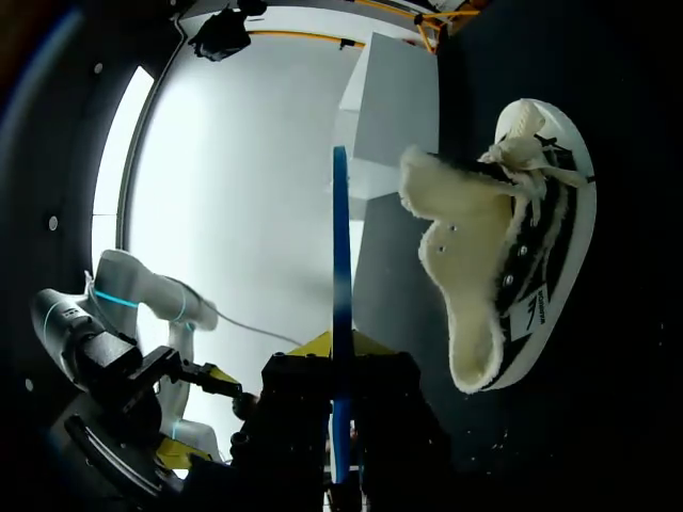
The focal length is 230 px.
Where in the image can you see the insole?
(338,268)

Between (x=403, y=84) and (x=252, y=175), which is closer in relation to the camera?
(x=403, y=84)

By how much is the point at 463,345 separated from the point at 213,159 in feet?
5.494

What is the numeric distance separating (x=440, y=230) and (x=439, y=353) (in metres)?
0.193

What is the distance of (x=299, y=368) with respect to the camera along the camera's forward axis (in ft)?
0.231

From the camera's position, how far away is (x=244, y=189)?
1363 mm

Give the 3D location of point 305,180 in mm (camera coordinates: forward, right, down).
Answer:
(1426, -246, -478)

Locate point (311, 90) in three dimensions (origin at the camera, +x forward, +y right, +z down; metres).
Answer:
(1.307, -0.230, -1.174)

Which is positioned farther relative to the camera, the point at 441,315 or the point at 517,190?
the point at 441,315

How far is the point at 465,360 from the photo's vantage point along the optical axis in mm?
163

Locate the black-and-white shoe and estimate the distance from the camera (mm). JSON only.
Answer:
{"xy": [511, 268], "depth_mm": 97}

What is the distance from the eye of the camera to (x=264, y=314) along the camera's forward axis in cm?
150.0

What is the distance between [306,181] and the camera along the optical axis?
1.428 m

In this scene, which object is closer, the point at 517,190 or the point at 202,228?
the point at 517,190

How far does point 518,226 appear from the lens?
0.092 metres

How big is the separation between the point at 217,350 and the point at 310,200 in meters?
1.343

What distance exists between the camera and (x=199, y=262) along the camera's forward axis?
1372 millimetres

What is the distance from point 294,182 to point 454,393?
143.4cm

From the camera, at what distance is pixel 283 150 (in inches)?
53.72
